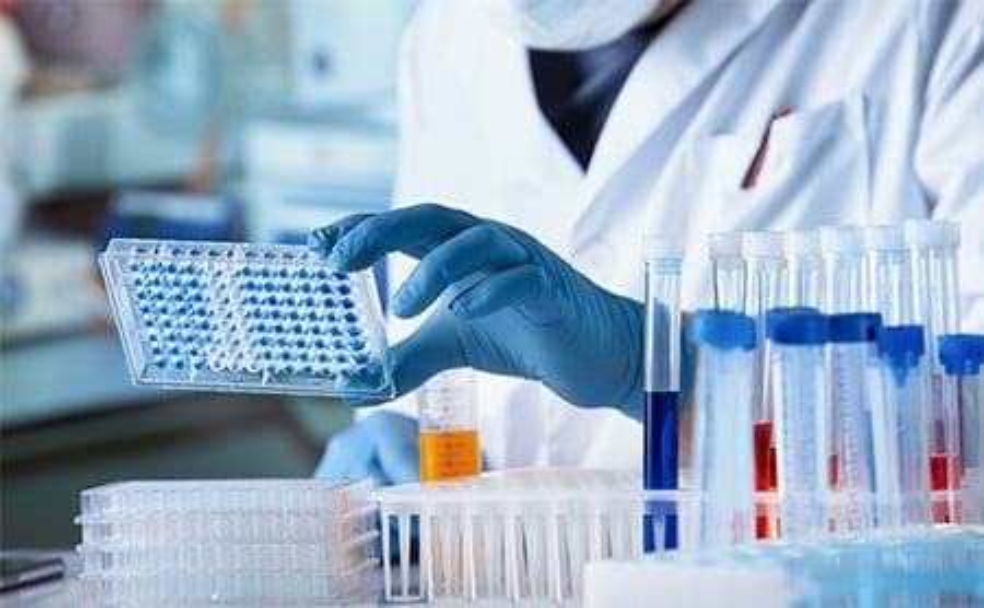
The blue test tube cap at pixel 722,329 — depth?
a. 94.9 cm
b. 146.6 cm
a
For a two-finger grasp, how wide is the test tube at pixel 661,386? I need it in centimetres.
1.4 cm
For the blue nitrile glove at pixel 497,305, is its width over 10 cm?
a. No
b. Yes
a
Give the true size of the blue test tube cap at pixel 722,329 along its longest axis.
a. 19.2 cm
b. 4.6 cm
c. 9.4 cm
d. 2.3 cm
d
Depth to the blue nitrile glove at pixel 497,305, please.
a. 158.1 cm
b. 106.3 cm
b
